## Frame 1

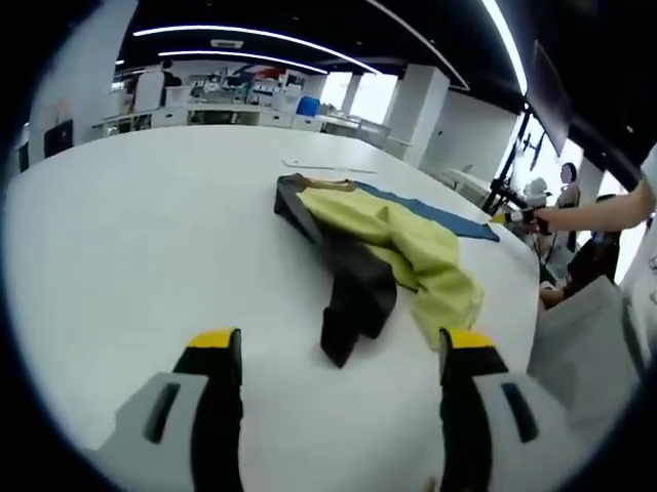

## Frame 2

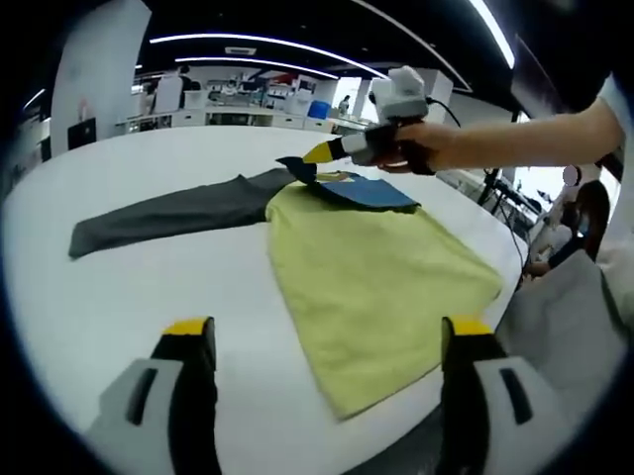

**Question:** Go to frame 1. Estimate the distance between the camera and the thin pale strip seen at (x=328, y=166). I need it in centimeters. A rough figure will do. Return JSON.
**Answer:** {"answer_cm": 55}

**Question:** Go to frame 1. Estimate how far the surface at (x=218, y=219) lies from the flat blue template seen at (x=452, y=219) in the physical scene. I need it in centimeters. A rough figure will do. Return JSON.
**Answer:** {"answer_cm": 52}

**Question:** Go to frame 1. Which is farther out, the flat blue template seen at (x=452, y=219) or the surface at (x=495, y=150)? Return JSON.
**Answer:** {"answer": "surface at (x=495, y=150)"}

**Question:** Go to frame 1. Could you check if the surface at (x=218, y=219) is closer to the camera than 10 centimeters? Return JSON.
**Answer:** {"answer": false}

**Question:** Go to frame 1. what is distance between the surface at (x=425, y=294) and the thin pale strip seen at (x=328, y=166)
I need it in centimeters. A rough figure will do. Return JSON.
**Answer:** {"answer_cm": 45}

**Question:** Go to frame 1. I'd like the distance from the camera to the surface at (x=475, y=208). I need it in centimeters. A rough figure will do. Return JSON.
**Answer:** {"answer_cm": 74}

